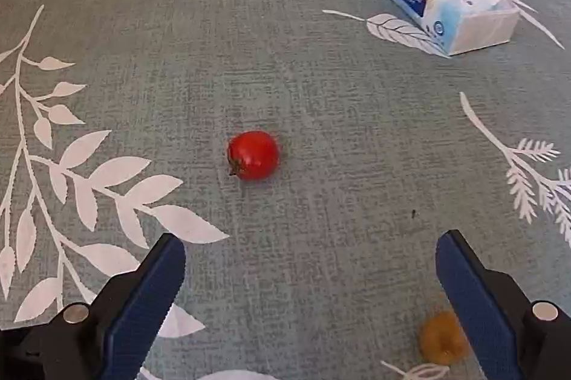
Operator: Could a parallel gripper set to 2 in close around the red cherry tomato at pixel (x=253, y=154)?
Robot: yes
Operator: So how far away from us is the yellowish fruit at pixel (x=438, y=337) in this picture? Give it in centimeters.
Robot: Maybe 14.7 cm.
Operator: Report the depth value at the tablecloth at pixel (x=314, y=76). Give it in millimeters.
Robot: I'd estimate 255 mm.
